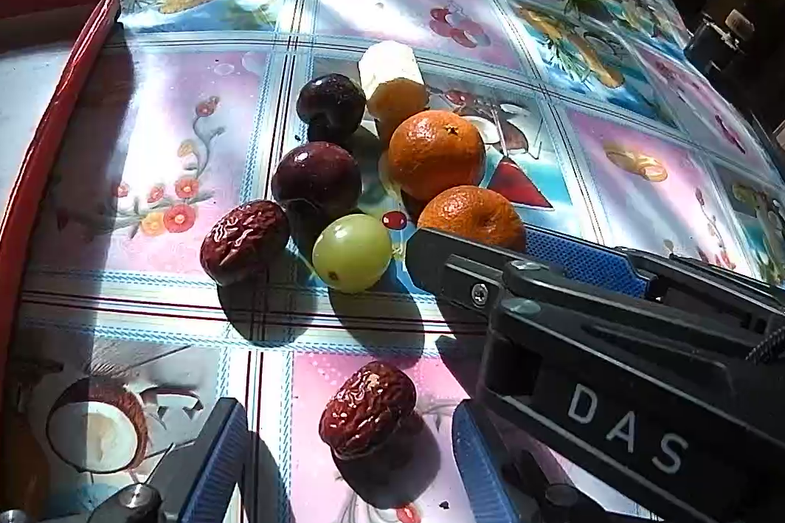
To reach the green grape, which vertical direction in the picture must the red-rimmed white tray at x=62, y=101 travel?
down

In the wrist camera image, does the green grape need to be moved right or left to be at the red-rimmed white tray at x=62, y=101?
left

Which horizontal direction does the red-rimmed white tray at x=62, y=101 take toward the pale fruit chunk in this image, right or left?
right

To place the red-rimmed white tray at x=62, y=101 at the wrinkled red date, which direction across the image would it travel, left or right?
right

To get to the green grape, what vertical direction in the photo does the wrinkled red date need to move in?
up

